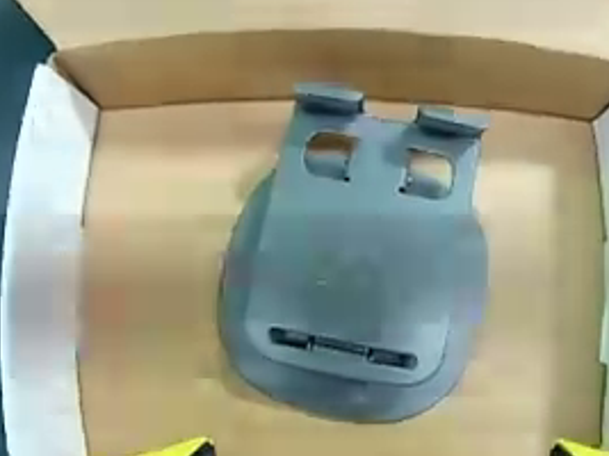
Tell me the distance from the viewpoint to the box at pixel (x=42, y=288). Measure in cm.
I'd estimate 14.8 cm.
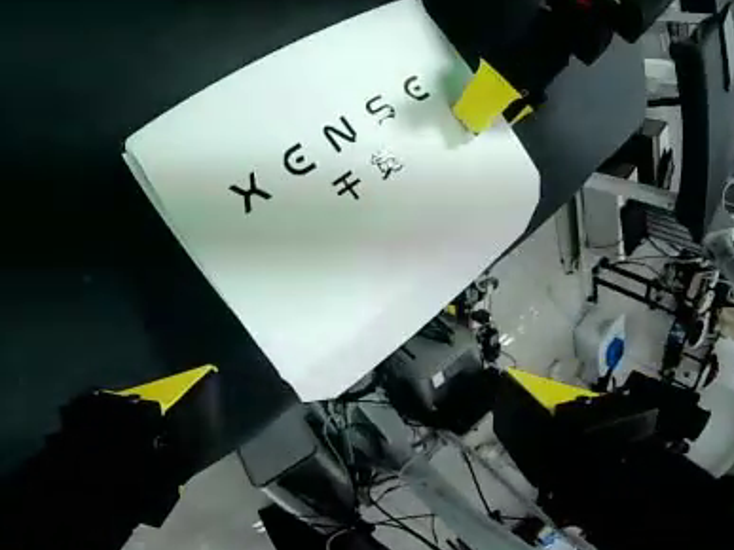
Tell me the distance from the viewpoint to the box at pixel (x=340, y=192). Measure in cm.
I'd estimate 18.4 cm.
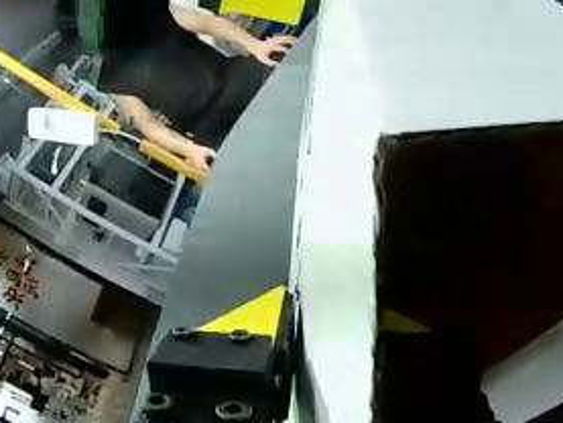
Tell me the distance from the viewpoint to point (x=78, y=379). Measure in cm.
I'd estimate 450.2 cm.
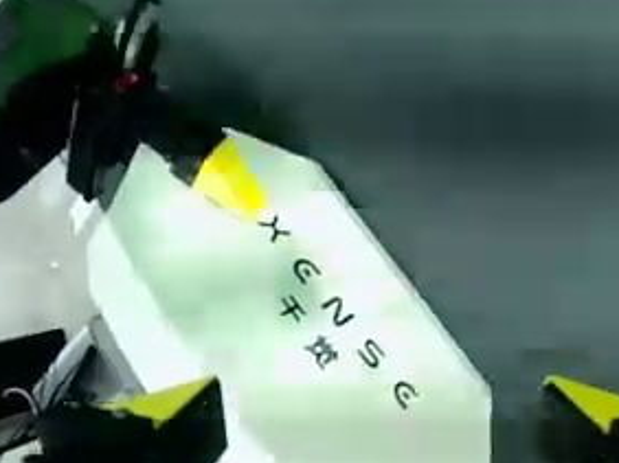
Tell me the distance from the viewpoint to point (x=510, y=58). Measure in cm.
I'd estimate 27.8 cm.
